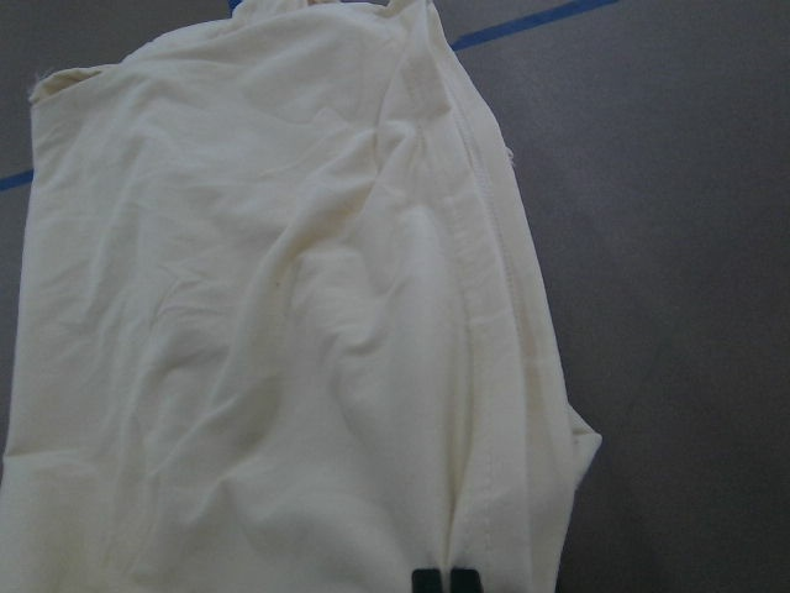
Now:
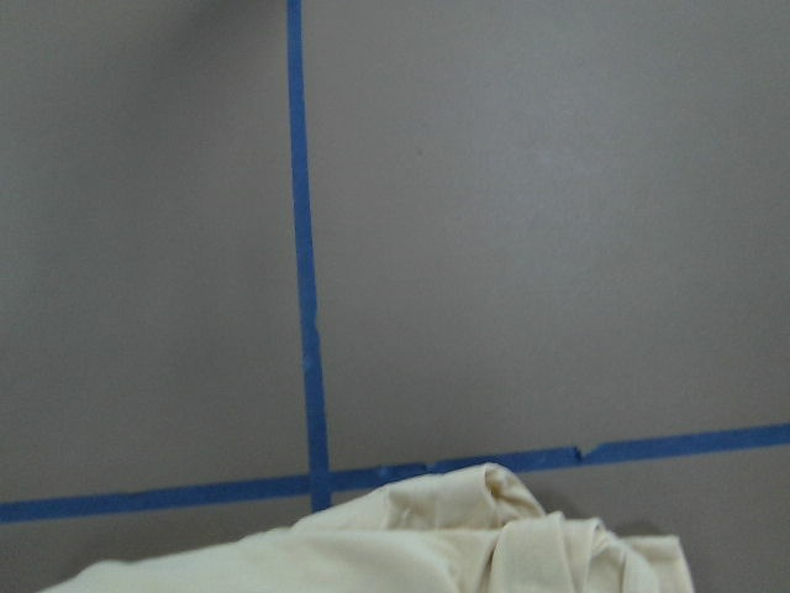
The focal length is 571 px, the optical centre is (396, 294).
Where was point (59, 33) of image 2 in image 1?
out of view
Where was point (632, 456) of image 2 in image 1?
[488, 33]
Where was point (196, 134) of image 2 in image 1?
out of view
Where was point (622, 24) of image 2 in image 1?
out of view
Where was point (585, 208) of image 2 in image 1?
out of view
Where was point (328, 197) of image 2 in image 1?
out of view
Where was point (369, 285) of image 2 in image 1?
out of view
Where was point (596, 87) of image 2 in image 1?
out of view
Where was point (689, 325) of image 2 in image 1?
out of view
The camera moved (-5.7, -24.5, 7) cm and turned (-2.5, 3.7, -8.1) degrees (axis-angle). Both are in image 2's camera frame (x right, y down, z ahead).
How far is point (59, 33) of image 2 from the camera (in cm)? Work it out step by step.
Match in image 1: out of view, so can't triangulate
Depth by eye ≈ 40.5 cm
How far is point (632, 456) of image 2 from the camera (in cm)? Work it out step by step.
Match in image 1: (488, 33)
Lens distortion: small
Corrected for the turn = (488, 33) rotated by (2.5, -3.7, 8.1) degrees = (490, 19)
Disparity in y = 19 - 456 = -437 px
Pixels from centre = 19 - 294 = -275 px
Depth = (focal length · move down - pixels from centre · move ahead) / disparity = (571 · (-24.5) - (-275) · 7) / (-437) = (-13989.5 - (-1925)) / (-437) = -12064.5 / (-437) = 27.6 cm
